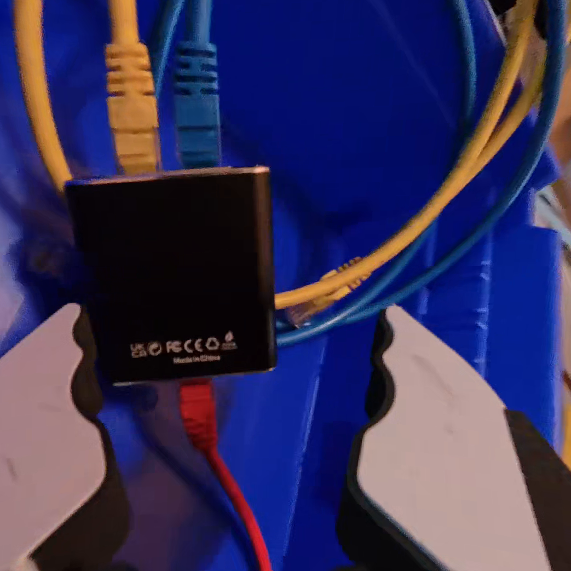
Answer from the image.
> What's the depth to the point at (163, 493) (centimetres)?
15.3 centimetres, roughly.
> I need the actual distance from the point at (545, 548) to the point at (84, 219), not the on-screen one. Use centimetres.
My estimate is 11.3 centimetres.
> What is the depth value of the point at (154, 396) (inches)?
Looks like 6.2 inches.
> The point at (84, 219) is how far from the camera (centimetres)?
I'd say 10.9 centimetres.
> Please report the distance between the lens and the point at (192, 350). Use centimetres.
12.4 centimetres or so.
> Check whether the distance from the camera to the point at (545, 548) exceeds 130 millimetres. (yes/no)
No.
